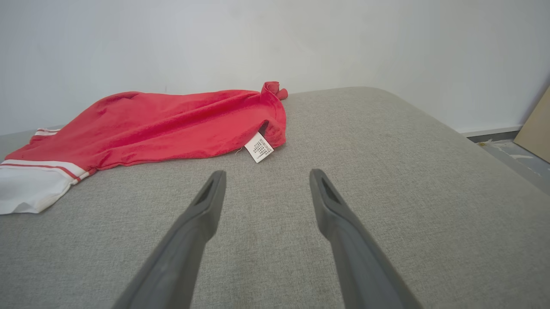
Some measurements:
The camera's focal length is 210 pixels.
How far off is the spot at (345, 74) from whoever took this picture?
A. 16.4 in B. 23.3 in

B.

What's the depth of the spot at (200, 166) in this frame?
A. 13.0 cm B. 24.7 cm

B.

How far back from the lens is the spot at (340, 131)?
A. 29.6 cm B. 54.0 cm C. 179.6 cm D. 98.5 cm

A.

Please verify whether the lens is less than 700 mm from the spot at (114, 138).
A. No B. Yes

B.

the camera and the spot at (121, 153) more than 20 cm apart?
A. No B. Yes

B.

